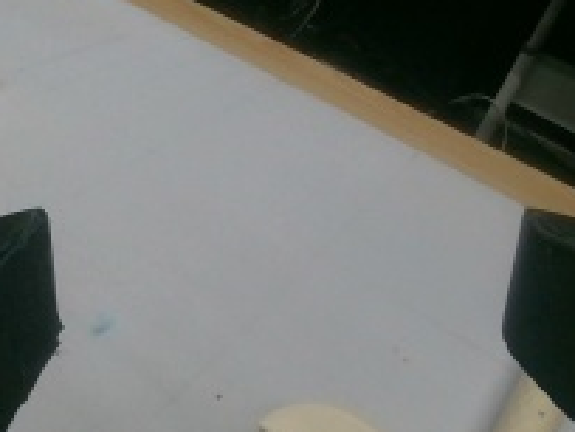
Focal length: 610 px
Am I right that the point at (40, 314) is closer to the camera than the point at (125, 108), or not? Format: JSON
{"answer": true}

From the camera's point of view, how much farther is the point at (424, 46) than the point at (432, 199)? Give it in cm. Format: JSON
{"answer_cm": 143.2}

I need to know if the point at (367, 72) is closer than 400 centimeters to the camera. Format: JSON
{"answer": true}

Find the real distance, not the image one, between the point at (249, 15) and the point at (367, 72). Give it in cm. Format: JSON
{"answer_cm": 42.5}

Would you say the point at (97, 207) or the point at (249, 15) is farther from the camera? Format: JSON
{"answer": "point at (249, 15)"}

